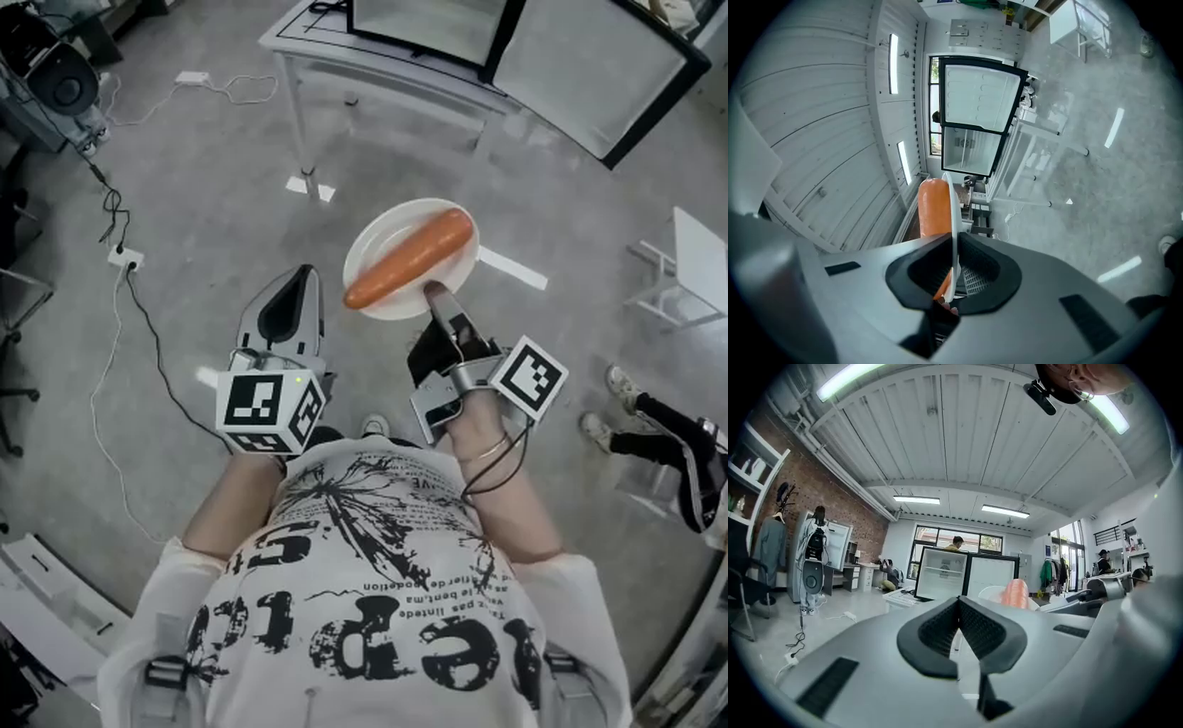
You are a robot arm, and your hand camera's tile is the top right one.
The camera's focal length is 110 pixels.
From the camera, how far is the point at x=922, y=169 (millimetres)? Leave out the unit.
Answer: 4348
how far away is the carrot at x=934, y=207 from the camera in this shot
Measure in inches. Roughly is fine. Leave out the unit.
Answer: 5
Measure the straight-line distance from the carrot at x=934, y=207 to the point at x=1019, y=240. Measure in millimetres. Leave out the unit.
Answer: 1923
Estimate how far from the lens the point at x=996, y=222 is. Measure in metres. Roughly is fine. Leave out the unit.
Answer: 2.61
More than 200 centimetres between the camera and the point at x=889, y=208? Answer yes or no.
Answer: yes
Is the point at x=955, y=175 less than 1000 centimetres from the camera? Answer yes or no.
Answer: yes
